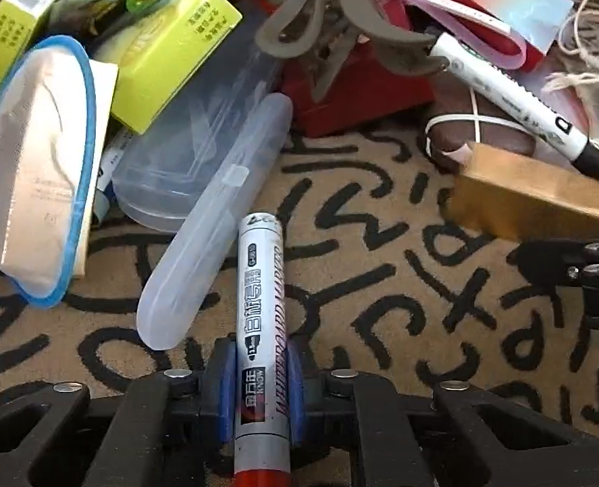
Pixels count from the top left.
- pixel [152, 401] depth (from camera): 90 millimeters
- pixel [429, 227] depth value: 220 millimeters
- depth to pixel [420, 356]: 174 millimeters
- pixel [247, 53] distance to camera: 228 millimeters
- depth at pixel [37, 260]: 151 millimeters
- pixel [573, 165] distance from viewpoint: 207 millimeters
- pixel [104, 268] depth value: 183 millimeters
